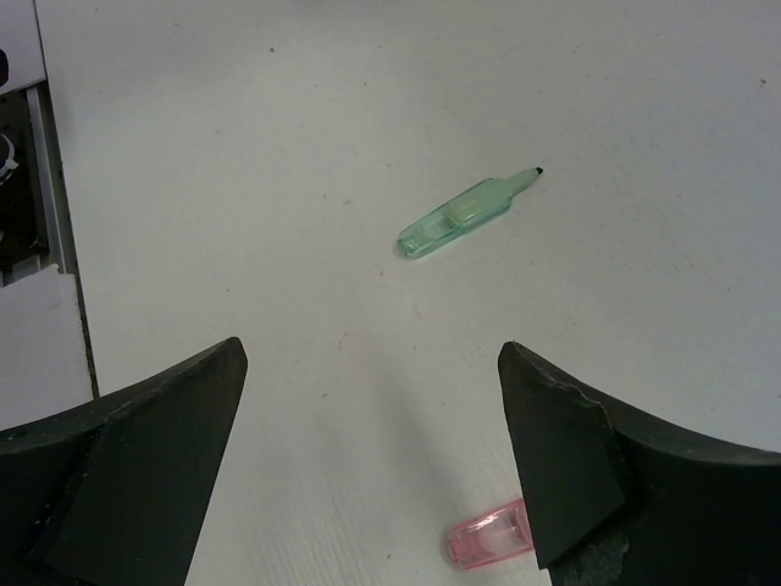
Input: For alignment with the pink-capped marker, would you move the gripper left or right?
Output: right
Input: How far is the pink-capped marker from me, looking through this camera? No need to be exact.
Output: 24 cm
